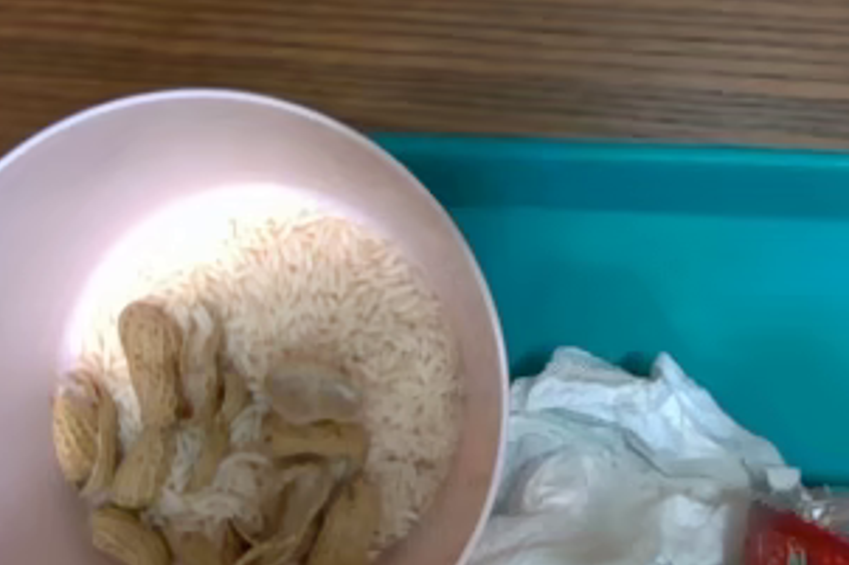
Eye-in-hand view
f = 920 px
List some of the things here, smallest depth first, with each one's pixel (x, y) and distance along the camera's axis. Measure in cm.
1. peanut: [302, 392]; 20.0 cm
2. peanut: [347, 442]; 20.0 cm
3. peanut: [150, 338]; 20.1 cm
4. peanut: [74, 408]; 20.1 cm
5. peanut: [141, 476]; 20.3 cm
6. peanut: [108, 437]; 20.6 cm
7. peanut: [201, 349]; 20.6 cm
8. white rice: [279, 279]; 21.0 cm

